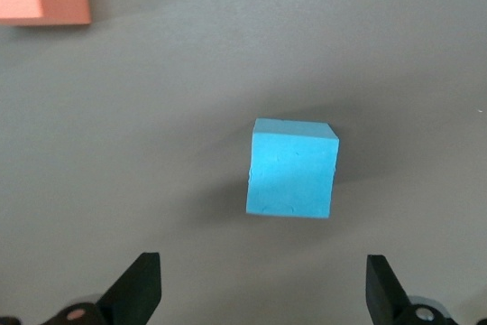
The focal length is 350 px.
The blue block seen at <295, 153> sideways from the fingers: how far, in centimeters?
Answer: Around 1.6 centimeters to the right.
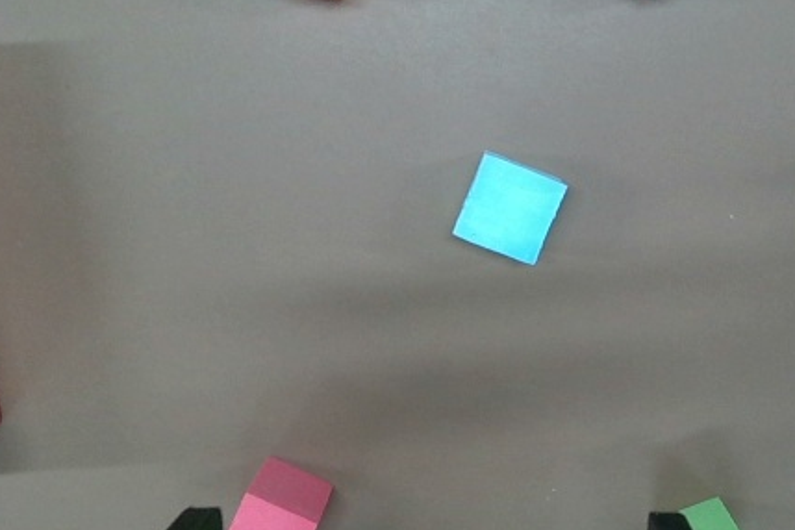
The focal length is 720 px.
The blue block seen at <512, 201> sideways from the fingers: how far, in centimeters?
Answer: Around 2.9 centimeters to the right.
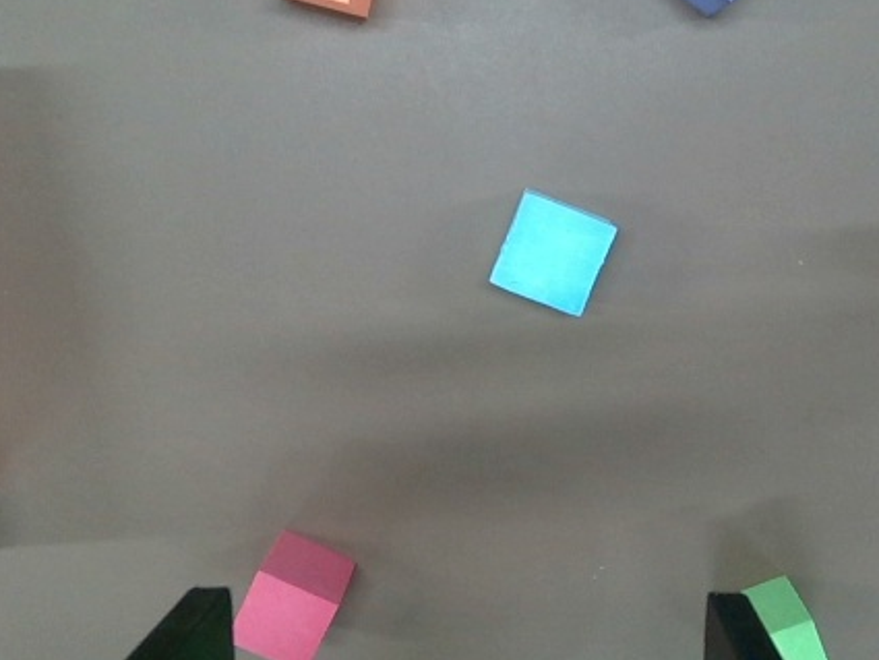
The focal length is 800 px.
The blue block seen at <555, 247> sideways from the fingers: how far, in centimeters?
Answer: Around 2.9 centimeters to the right.
